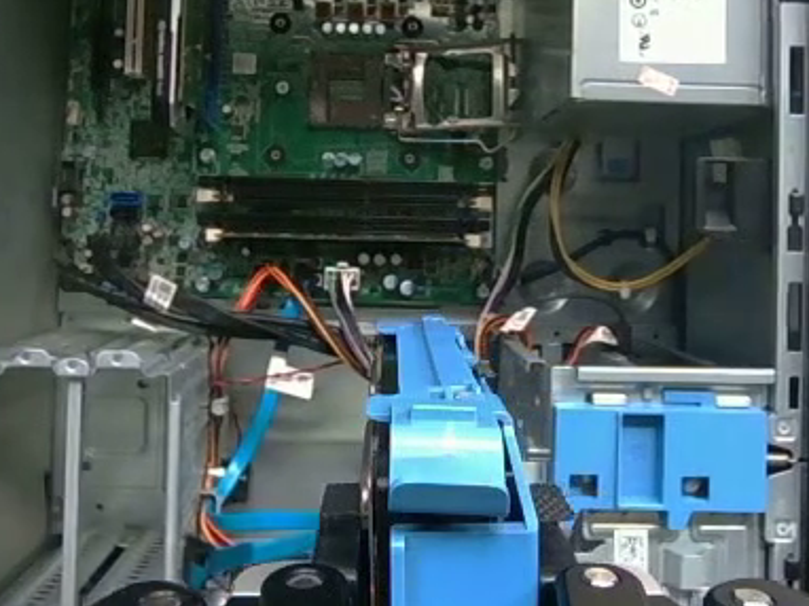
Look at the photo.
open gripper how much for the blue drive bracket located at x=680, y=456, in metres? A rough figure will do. 0.04
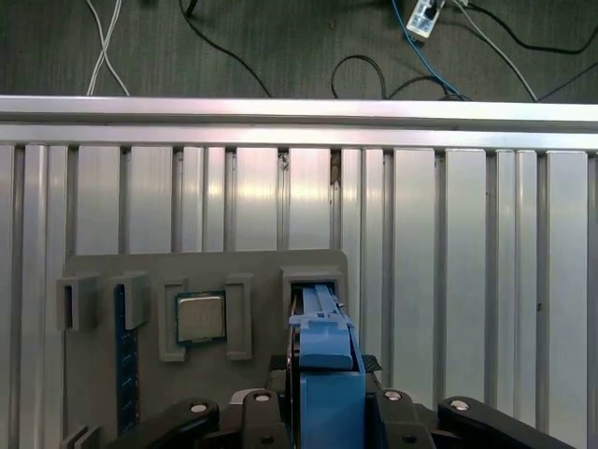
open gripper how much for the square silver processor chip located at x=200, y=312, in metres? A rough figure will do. 0.03
